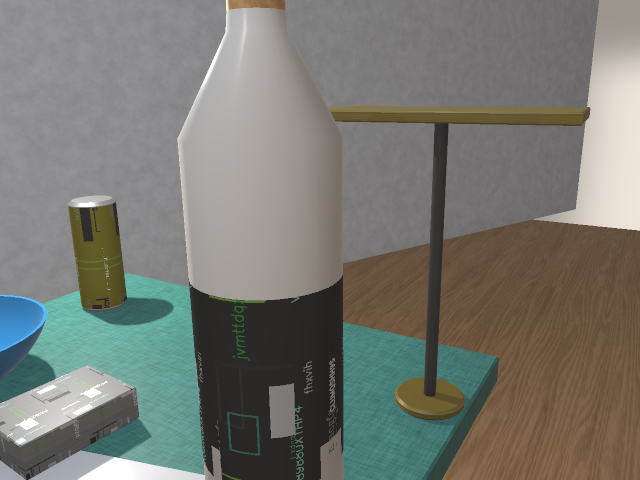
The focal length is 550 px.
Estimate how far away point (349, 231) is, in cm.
341.0
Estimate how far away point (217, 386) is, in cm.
30.0
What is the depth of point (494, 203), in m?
4.157
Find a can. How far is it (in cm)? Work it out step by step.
Location: (97, 252)
Opposite edges: (90, 196), (106, 310)
Span in the image = √((106 − 90)² + (310 − 196)²) = 115 px
Physical span ≈ 13.7 cm
Distance from the camera = focal length × physical span ÷ span in the image = 550 × 13.7 ÷ 115 = 65.5 cm
